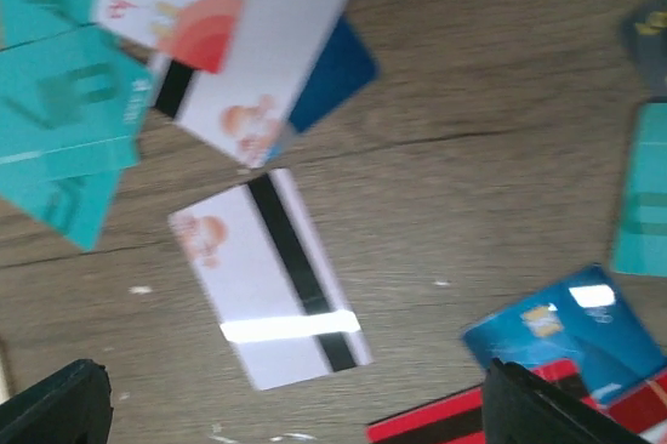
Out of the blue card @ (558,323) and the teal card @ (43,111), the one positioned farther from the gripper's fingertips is the teal card.
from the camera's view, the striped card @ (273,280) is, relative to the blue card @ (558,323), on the left.
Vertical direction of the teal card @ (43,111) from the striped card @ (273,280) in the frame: up
